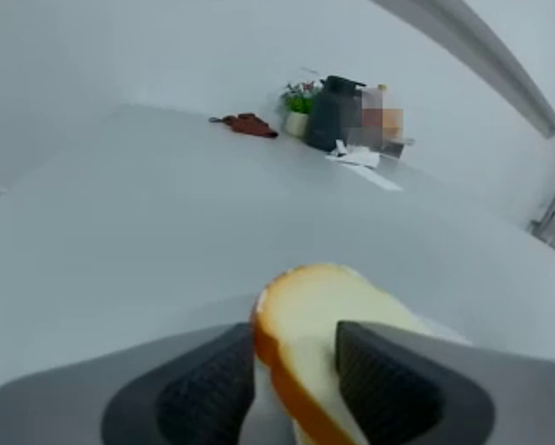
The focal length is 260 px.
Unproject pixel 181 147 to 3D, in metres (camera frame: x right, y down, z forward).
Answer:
(-0.171, -0.131, 0.436)

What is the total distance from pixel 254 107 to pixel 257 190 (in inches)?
22.33

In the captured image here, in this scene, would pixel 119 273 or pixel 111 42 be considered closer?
pixel 119 273

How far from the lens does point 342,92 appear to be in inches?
25.46

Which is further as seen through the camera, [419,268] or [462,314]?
[419,268]

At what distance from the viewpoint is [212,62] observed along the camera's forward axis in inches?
27.00

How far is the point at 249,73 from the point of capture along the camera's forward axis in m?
0.738

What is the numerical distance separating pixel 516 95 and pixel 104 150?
215.9cm

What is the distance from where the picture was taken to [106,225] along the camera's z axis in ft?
0.669

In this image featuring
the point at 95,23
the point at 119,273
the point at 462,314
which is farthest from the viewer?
the point at 95,23

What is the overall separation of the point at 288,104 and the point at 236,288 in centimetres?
74.9

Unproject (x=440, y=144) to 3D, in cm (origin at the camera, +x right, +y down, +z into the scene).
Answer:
(85.5, -39.9, 118.0)

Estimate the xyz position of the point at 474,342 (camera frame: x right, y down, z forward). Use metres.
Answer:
(0.162, 0.104, 0.177)

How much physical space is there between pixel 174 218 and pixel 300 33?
788mm

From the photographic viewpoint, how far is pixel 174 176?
0.324 m

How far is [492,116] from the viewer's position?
1.219 meters

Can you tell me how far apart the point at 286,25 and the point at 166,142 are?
588 millimetres

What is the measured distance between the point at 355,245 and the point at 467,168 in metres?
1.583

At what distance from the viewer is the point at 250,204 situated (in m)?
0.309

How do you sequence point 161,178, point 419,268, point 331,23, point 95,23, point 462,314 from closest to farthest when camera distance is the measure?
point 462,314
point 419,268
point 161,178
point 95,23
point 331,23

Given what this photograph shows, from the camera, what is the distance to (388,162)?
0.803 metres

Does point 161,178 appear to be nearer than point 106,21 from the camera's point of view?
Yes

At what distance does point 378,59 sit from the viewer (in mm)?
838
